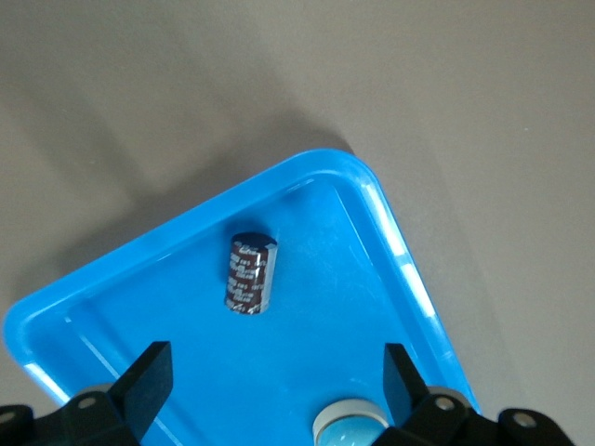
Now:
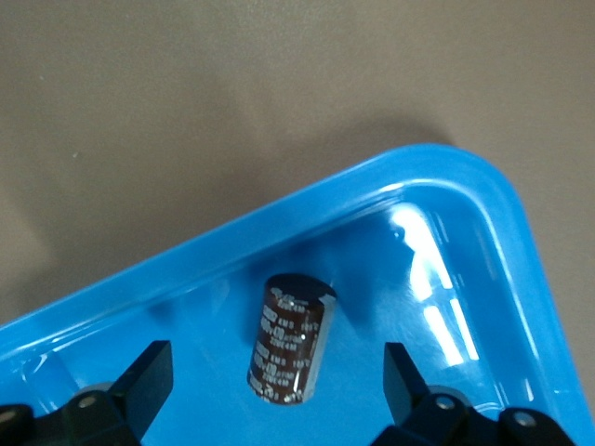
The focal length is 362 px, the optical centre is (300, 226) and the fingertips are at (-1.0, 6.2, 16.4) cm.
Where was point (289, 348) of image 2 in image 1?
[248, 278]
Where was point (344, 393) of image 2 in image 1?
[289, 307]
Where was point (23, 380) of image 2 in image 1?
[67, 322]
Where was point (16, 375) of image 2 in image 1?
[60, 319]
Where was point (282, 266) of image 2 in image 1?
[241, 227]
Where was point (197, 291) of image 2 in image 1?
[186, 247]
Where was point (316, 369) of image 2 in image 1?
[268, 291]
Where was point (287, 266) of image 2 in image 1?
[244, 227]
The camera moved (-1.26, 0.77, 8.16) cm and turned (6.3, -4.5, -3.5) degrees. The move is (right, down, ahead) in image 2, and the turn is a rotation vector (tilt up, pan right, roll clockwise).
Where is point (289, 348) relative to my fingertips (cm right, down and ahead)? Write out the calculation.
In image 1: (248, 278)
Lens distortion: small
Without the rotation = (248, 278) rotated by (-6.3, 4.5, 3.5) degrees = (272, 316)
Parallax in y = 316 − 348 = -32 px
Pixels from centre = 316 − 226 = 90 px
Depth = (focal length × move down − pixels from centre × move ahead) ÷ parallax = (362 × 0.77 − 90 × 8.16) ÷ (-32) = (278.74 − 734.4) ÷ (-32) = -455.66 ÷ (-32) = 14.2 cm
Right of the camera = (x − centre x) × depth ÷ focal length = (289 − 300) × 14.2 ÷ 362 = -0.4 cm
Down from the camera = (y − centre y) × depth ÷ focal length = (348 − 226) × 14.2 ÷ 362 = 4.8 cm
From the fingertips = (right, down, depth) − fingertips = (-0.4, 4.8, 14.2) − (-1.0, 6.2, 16.4) = (0.6, -1.4, -2.2) cm
Would the fingertips close on that exact spot? maybe
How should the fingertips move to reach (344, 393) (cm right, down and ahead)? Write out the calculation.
In image 1: (289, 307)
Lens distortion: small
Without the rotation = (289, 307) rotated by (-6.3, 4.5, 3.5) degrees = (311, 350)
Parallax in y = 350 − 393 = -43 px
Pixels from centre = 350 − 226 = 124 px
Depth = (focal length × move down − pixels from centre × move ahead) ÷ parallax = (362 × 0.77 − 124 × 8.16) ÷ (-43) = (278.74 − 1011.84) ÷ (-43) = -733.1 ÷ (-43) = 17.0 cm
Right of the camera = (x − centre x) × depth ÷ focal length = (344 − 300) × 17.0 ÷ 362 = 2.1 cm
Down from the camera = (y − centre y) × depth ÷ focal length = (393 − 226) × 17.0 ÷ 362 = 7.8 cm
From the fingertips = (right, down, depth) − fingertips = (2.1, 7.8, 17.0) − (-1.0, 6.2, 16.4) = (3.1, 1.6, 0.6) cm
Would the fingertips close on that exact spot? maybe
